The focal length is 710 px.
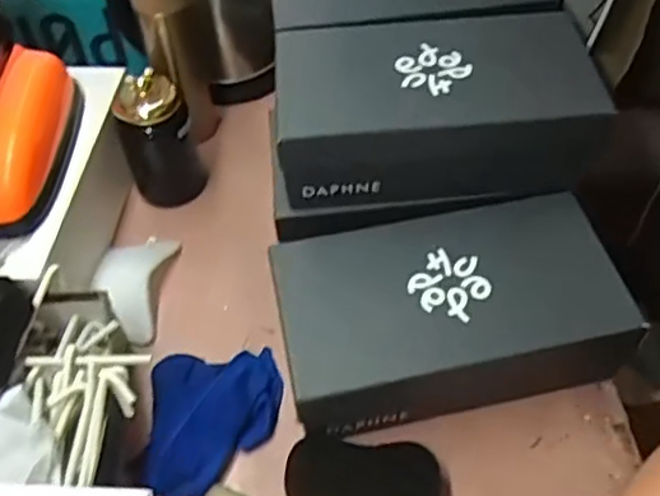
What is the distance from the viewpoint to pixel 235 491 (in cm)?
61.3

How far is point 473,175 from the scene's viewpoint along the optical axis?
660 mm

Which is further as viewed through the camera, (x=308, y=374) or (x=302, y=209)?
(x=302, y=209)

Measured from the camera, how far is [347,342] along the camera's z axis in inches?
23.14

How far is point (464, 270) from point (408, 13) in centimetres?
27.4

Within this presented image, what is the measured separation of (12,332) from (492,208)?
1.426 feet

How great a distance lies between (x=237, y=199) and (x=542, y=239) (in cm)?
36.3

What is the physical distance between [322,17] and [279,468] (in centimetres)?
42.7

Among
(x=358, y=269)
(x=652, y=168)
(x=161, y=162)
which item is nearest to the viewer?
(x=358, y=269)

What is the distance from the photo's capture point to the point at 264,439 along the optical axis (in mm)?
640

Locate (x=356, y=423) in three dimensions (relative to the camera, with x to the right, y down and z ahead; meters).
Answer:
(0.023, 0.151, 0.619)

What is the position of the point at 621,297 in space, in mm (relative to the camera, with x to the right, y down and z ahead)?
(247, 42, 598)

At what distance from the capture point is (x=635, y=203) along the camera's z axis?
111.9 cm

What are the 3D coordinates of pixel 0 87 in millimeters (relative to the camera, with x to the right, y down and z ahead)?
(-306, -149, 663)

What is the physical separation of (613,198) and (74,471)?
0.887 metres

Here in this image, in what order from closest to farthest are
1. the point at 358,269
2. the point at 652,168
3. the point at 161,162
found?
the point at 358,269 < the point at 161,162 < the point at 652,168

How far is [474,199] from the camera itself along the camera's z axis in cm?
67.9

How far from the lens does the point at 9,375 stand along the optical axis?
0.578m

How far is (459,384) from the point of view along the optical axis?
0.599 metres

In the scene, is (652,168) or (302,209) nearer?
(302,209)

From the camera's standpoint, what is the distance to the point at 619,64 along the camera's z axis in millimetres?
882

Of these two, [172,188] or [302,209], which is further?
[172,188]

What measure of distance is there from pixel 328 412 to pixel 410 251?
0.160 meters
